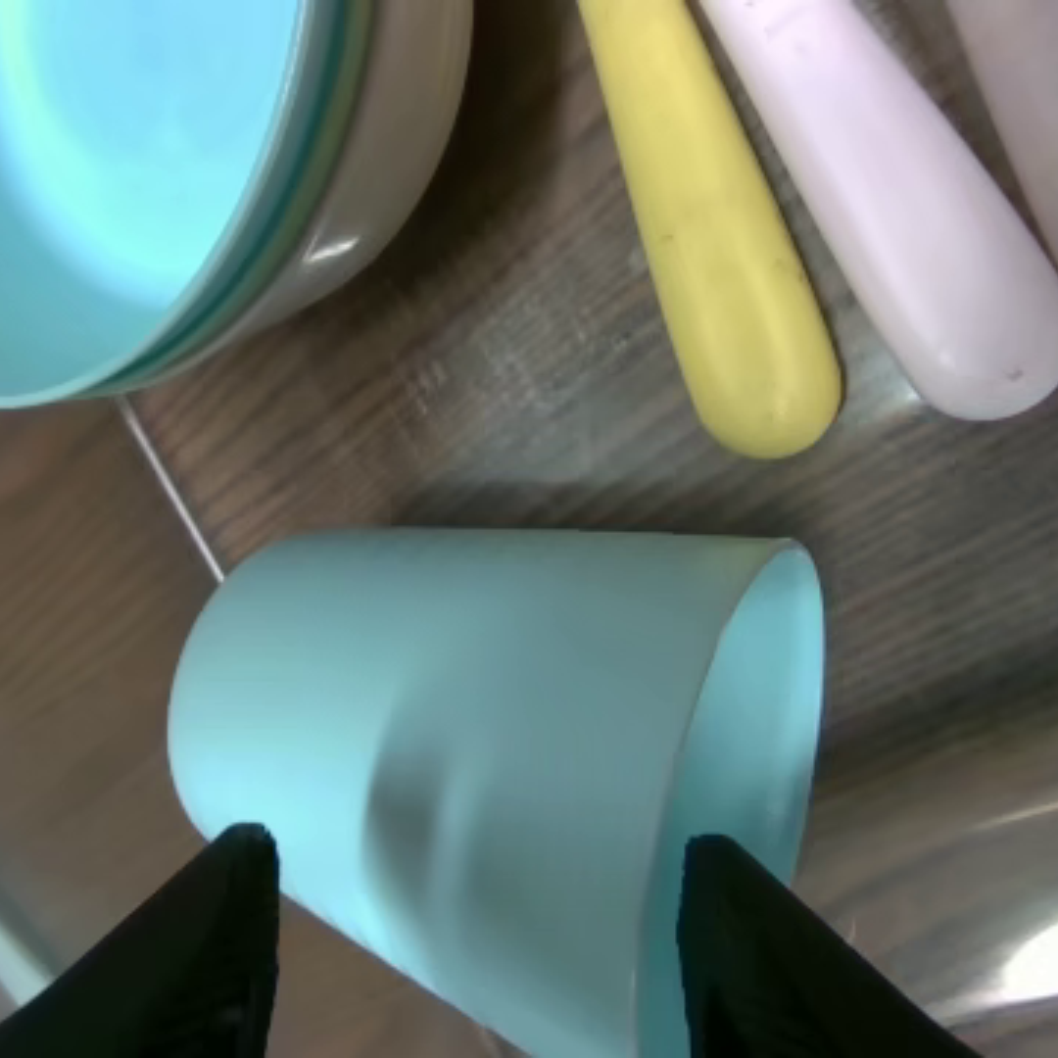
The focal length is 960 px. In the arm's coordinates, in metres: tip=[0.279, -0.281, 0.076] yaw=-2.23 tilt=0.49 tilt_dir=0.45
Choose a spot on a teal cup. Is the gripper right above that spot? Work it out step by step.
Teal cup: at (489, 706)
Where the gripper would land: (536, 801)
Error right in the picture ~ -0.009 m
Error up in the picture ~ 0.007 m
Picture right, in the arm's axes = (cos(yaw), sin(yaw)) = (cos(-2.23), sin(-2.23)) = (-0.612, -0.790)
Picture up, in the arm's axes = (-sin(yaw), cos(yaw)) = (0.790, -0.612)
Move = error right * picture right + error up * picture up = -0.009 * (-0.612, -0.790) + 0.007 * (0.790, -0.612) = (0.011, 0.003) m
New position = tip + move = (0.279, -0.281) + (0.011, 0.003) = (0.290, -0.278) m
Distance to move = sqrt(0.011**2 + 0.003**2) = 0.011 m
Lined up (within 0.02 m)? 0.011 < 0.02, so yes
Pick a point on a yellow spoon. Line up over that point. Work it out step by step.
Yellow spoon: at (742, 318)
Where the gripper would land: (536, 801)
Error right in the picture ~ 0.008 m
Error up in the picture ~ 0.053 m
Picture right, in the arm's axes = (cos(yaw), sin(yaw)) = (cos(-2.23), sin(-2.23)) = (-0.612, -0.790)
Picture up, in the arm's axes = (-sin(yaw), cos(yaw)) = (0.790, -0.612)
Move = error right * picture right + error up * picture up = 0.008 * (-0.612, -0.790) + 0.053 * (0.790, -0.612) = (0.037, -0.039) m
New position = tip + move = (0.279, -0.281) + (0.037, -0.039) = (0.316, -0.320) m
Distance to move = sqrt(0.037**2 + (-0.039)**2) = 0.054 m
Lined up already (within 0.02 m)? 0.054 >= 0.02, so no
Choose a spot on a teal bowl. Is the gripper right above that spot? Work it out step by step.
Teal bowl: at (10, 166)
Where the gripper would land: (536, 801)
Error right in the picture ~ -0.127 m
Error up in the picture ~ 0.080 m
Picture right, in the arm's axes = (cos(yaw), sin(yaw)) = (cos(-2.23), sin(-2.23)) = (-0.612, -0.790)
Picture up, in the arm's axes = (-sin(yaw), cos(yaw)) = (0.790, -0.612)
Move = error right * picture right + error up * picture up = -0.127 * (-0.612, -0.790) + 0.080 * (0.790, -0.612) = (0.141, 0.051) m
New position = tip + move = (0.279, -0.281) + (0.141, 0.051) = (0.420, -0.230) m
Distance to move = sqrt(0.141**2 + 0.051**2) = 0.150 m
Lined up (within 0.02 m)? 0.150 >= 0.02, so no
